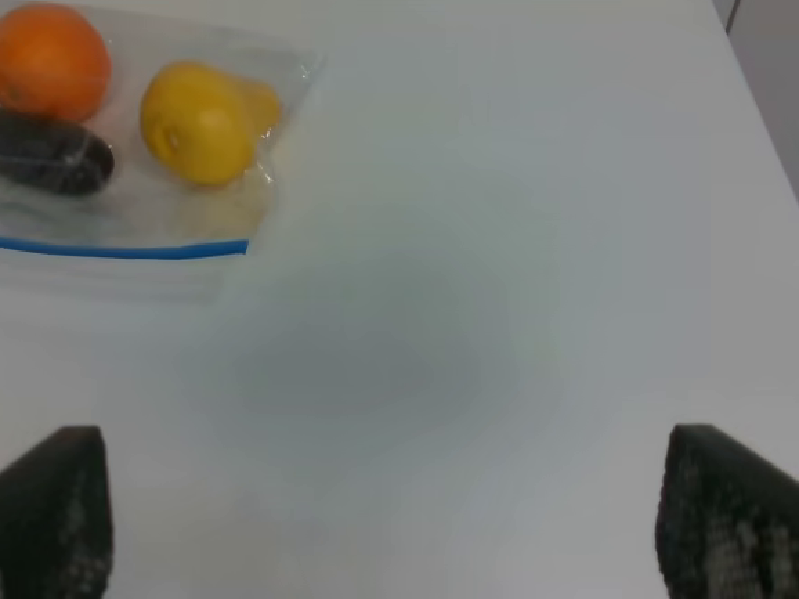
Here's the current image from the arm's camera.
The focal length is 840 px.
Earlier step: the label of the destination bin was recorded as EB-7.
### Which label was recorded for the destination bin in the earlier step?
The recorded label of the destination bin was EB-7.

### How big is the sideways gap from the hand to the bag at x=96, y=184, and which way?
About 0.152 meters to the left.

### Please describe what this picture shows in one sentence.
A clear plastic bag with a blue strip, holding an orange item, a yellow item and a dark elongated item, lies at the upper left of a pale, mostly empty surface, with two dark gripper fingers at the lower corners.

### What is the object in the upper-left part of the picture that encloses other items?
A clear plastic bag

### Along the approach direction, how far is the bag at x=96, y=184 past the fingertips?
Around 0.407 meters forward.

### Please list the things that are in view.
Clear bag with blue strip, orange round item, yellow item, dark elongated item, pale surface, two dark gripper fingers

